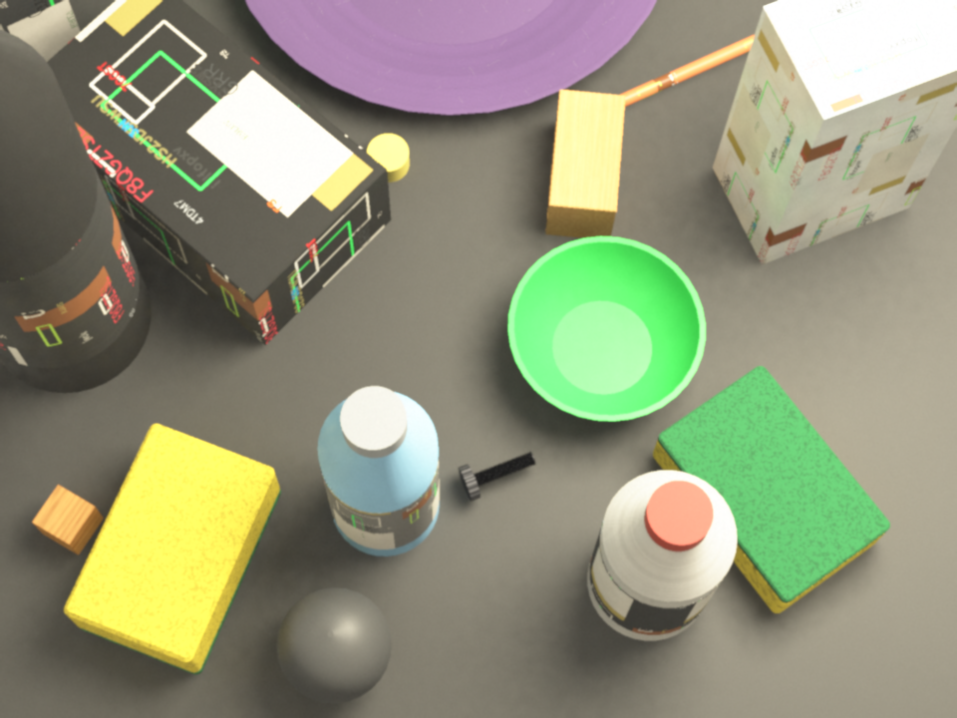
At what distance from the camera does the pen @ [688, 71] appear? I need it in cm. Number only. 100.0
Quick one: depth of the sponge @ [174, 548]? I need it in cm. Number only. 86.7
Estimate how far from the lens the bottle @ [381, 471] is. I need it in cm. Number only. 79.8
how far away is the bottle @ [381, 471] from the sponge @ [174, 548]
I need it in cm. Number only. 13.5
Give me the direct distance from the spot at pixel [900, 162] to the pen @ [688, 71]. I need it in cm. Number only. 15.2
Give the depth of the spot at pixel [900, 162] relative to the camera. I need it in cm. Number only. 90.3
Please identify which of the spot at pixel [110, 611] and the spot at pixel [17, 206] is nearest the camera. spot at pixel [17, 206]
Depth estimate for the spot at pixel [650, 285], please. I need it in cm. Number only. 94.4
